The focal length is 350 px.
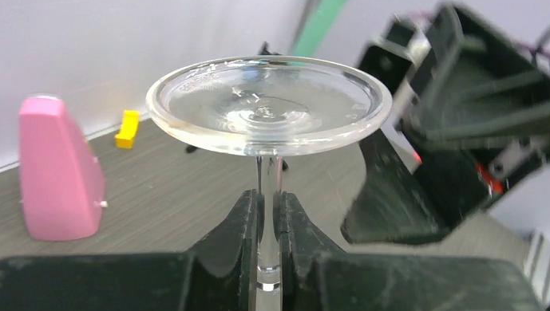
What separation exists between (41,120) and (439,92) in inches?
15.41

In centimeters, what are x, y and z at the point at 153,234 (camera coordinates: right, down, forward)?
(-18.3, 12.0, 51.7)

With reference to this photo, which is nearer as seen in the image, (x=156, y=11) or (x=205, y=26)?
(x=156, y=11)

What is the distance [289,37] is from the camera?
92.1 centimetres

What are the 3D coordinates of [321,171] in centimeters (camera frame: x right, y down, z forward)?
(9.5, 3.3, 70.8)

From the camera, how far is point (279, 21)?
84.4 centimetres

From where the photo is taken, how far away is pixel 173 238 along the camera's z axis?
20.54 inches

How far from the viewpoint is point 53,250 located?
46.1cm

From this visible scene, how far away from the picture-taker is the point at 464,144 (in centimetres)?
14.6

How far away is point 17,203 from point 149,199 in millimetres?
182

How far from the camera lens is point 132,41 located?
0.576 metres

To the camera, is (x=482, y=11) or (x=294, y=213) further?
(x=482, y=11)

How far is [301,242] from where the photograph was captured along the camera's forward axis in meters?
0.089

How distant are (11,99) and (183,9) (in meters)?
0.306

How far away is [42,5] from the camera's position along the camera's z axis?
1.455 ft

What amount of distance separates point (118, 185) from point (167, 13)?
0.303 meters

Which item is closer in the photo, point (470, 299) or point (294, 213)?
point (470, 299)

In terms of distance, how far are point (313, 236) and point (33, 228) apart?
49.2 cm

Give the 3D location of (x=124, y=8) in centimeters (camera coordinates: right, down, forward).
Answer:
(-23.3, -22.7, 52.8)

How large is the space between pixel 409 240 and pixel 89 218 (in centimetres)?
42.5

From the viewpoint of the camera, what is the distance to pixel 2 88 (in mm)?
468

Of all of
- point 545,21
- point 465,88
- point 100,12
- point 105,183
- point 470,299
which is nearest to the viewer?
point 470,299

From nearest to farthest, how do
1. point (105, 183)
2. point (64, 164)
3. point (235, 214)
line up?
point (235, 214)
point (64, 164)
point (105, 183)
